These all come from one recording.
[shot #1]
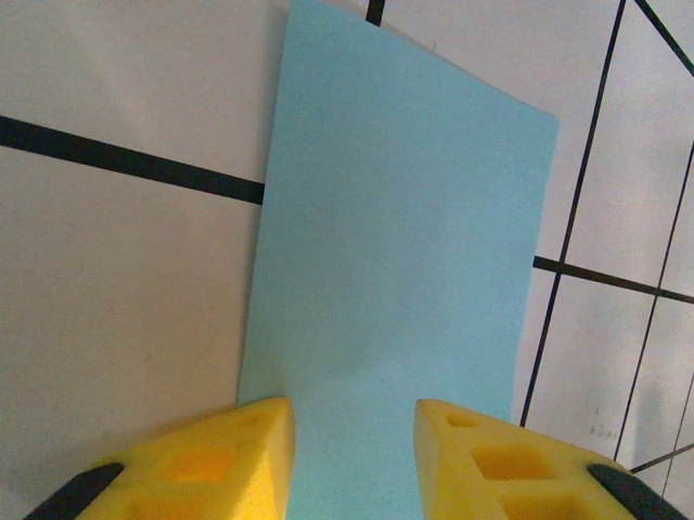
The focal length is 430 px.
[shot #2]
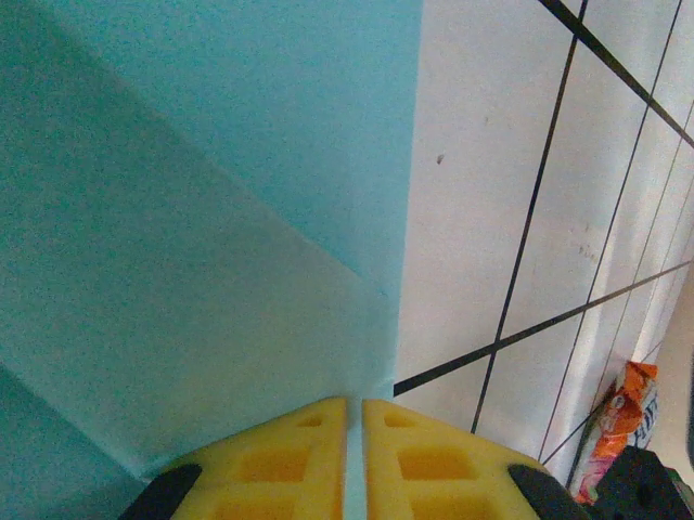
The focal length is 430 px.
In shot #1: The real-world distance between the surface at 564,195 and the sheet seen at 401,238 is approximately 75 millimeters.
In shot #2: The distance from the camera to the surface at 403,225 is 91 millimeters.
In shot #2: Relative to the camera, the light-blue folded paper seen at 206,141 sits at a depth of 56 millimeters.
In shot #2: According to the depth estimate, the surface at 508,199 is 121 millimeters from the camera.
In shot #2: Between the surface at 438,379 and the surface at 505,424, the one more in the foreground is the surface at 438,379.
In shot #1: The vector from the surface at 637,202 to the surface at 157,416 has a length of 198 millimeters.
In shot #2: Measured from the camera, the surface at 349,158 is 75 millimeters away.
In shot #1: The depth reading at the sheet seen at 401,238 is 105 millimeters.
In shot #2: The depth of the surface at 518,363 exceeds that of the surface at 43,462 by 114 millimeters.
